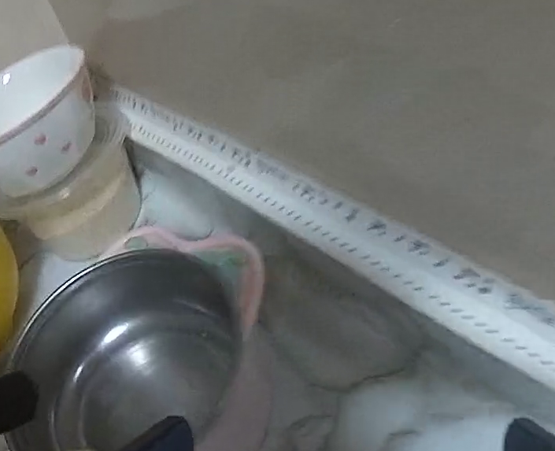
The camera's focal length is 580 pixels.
far object pixel (36,21) vs pixel (490,229): pixel (36,21)
depth to pixel (368,87): 20 centimetres
pixel (153,264) distance to camera: 28 centimetres
pixel (36,21) ↔ pixel (513,193) distance: 38 centimetres
distance from camera to pixel (513,193): 18 centimetres
depth excess of pixel (366,183) over pixel (437,25): 9 centimetres
